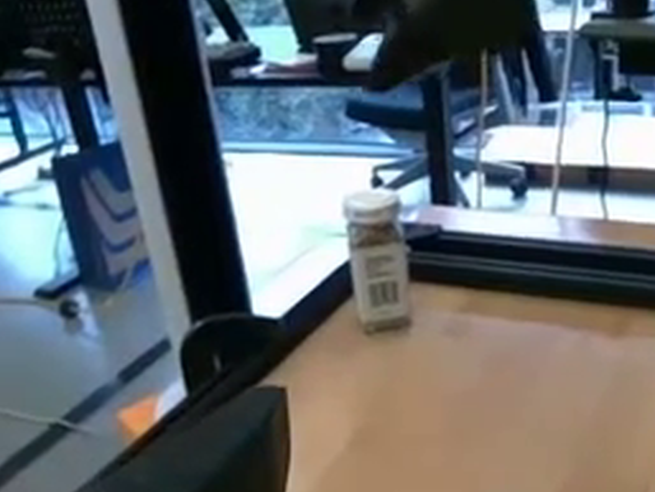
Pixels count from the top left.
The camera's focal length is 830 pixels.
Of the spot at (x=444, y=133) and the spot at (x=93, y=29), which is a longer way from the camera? the spot at (x=444, y=133)
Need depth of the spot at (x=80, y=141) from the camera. ~3.13 metres
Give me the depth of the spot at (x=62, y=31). ~2.49 metres
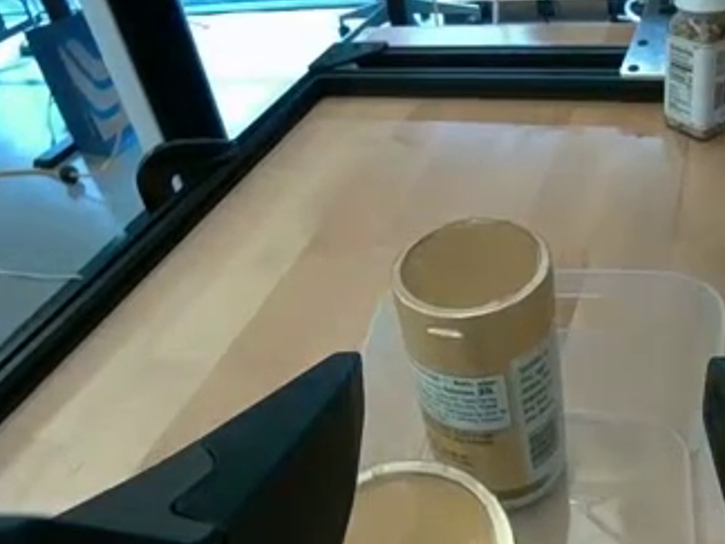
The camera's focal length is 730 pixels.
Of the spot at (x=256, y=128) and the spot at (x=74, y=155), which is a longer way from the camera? the spot at (x=74, y=155)
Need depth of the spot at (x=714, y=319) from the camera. ~0.37 metres
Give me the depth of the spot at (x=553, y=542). ~0.29 metres
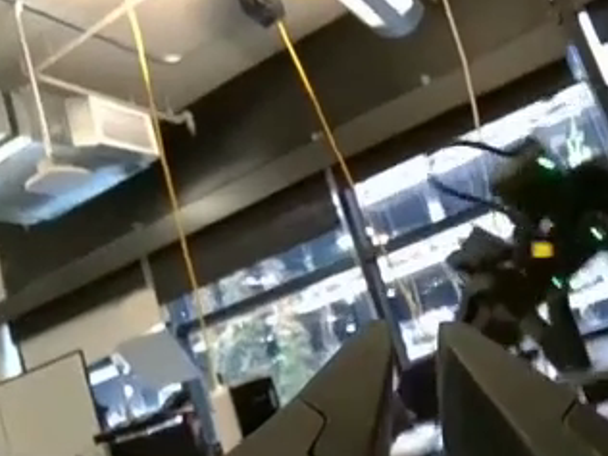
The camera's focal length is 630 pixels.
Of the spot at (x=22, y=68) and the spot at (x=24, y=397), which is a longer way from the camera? the spot at (x=24, y=397)
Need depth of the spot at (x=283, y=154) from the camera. ~3.59 metres
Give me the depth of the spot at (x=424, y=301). ~3.57 metres
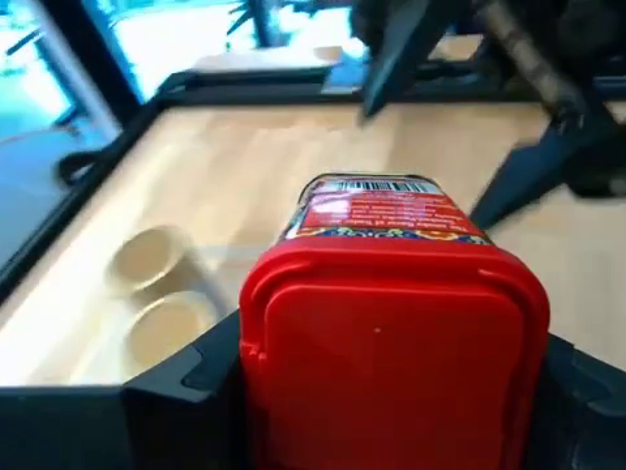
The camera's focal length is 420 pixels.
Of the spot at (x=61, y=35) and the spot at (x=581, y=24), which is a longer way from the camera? the spot at (x=61, y=35)
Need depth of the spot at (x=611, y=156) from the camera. ~0.18 metres
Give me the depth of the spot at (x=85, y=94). ~1.34 metres
